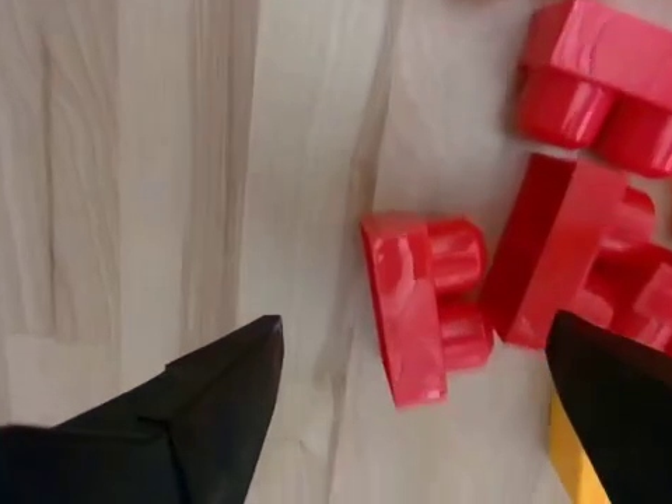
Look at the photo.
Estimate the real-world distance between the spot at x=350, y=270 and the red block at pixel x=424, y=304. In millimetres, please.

42

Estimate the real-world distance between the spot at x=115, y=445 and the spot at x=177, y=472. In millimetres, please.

15

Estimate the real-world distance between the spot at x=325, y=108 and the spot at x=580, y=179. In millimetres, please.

89

